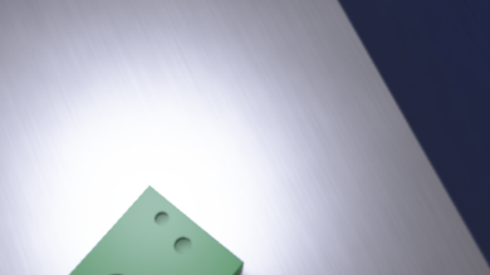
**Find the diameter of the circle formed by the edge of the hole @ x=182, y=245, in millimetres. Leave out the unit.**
8

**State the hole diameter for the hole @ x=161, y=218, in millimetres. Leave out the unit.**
7

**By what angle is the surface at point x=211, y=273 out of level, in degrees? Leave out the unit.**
0

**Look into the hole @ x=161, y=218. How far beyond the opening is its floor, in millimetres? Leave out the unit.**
5

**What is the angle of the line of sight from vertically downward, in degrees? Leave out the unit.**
19

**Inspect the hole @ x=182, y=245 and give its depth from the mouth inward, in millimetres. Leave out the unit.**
6

